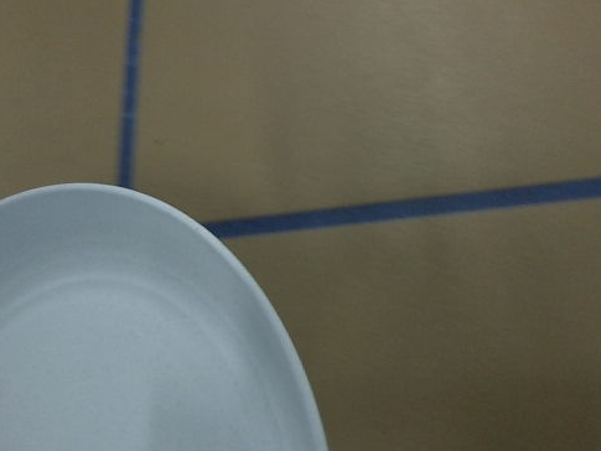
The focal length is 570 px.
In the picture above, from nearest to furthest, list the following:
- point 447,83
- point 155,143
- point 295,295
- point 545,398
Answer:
1. point 545,398
2. point 295,295
3. point 447,83
4. point 155,143

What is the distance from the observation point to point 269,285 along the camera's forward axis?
10.97 inches

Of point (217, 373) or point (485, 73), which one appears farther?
point (485, 73)

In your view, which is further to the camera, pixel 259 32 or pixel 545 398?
pixel 259 32

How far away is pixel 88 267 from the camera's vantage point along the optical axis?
0.695ft

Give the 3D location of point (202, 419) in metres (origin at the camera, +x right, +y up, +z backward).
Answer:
(-0.033, -0.066, -0.195)

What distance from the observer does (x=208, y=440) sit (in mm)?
193

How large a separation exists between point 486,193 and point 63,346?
196 mm

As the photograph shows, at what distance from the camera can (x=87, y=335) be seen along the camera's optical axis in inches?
8.33

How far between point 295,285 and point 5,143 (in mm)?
202

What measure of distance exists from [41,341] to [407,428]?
15.4 cm

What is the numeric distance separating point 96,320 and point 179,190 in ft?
0.360

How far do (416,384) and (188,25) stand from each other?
0.782ft

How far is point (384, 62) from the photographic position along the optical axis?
0.306 m

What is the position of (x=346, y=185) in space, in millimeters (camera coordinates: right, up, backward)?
(23, 20, -288)

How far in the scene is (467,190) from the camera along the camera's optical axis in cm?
27.6

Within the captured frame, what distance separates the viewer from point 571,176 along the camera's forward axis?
269 mm

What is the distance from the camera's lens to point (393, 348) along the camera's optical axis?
261 millimetres

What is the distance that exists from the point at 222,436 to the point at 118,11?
273 mm

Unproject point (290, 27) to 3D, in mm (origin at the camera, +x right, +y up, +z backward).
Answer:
(-6, 113, -324)

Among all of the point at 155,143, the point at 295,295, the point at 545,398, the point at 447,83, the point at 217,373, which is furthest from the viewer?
the point at 155,143

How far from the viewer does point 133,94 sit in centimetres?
33.1
